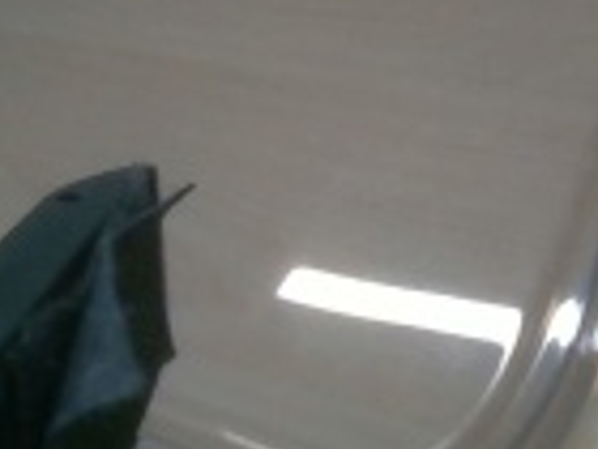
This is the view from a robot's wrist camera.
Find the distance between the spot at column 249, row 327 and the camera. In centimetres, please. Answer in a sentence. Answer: The depth is 17.7 centimeters.
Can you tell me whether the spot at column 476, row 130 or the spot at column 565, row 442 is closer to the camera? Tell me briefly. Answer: Should be the spot at column 565, row 442.
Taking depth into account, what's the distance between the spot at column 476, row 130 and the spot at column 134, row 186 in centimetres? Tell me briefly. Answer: Just about 9.4 centimeters.
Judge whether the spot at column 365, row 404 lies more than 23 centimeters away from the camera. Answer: No.
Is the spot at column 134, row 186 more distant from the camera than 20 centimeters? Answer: No.
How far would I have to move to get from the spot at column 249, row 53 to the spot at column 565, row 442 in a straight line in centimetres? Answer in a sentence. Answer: It comes to 11.3 centimeters.
